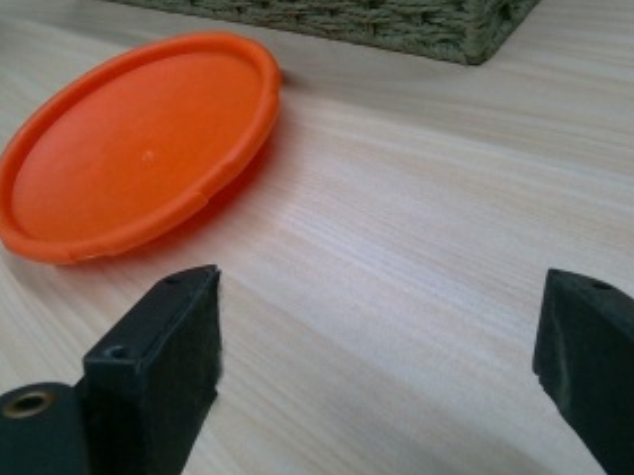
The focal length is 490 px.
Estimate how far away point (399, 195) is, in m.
0.19
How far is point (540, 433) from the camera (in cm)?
12.9
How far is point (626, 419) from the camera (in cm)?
7.2
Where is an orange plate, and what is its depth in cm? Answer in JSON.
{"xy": [152, 130], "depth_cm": 25.5}
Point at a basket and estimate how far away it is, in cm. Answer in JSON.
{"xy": [451, 26], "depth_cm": 21.4}
